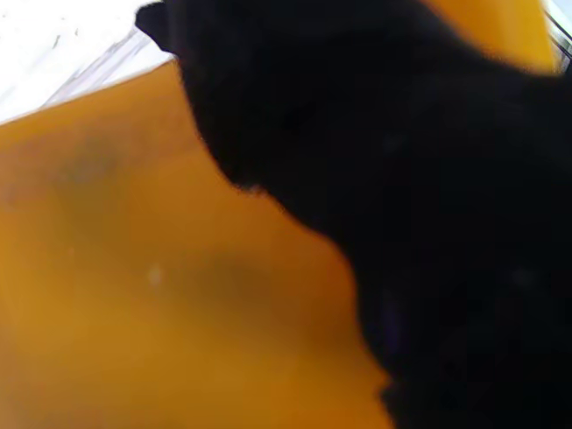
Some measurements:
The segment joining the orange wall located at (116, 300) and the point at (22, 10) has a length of 0.331 m.
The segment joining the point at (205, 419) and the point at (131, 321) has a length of 0.021 m.
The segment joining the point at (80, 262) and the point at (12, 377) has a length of 0.027 m.
